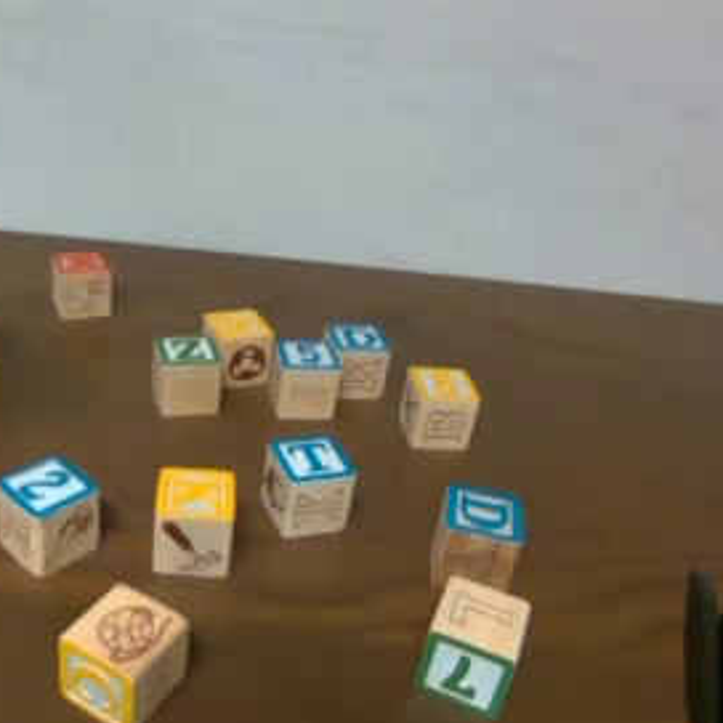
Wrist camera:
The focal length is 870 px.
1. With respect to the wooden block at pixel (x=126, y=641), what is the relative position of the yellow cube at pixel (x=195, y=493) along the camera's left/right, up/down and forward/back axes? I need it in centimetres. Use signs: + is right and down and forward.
[1.8, -3.9, 6.5]
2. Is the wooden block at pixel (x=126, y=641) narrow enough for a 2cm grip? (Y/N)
N
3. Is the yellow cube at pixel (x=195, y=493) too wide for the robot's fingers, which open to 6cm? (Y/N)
N
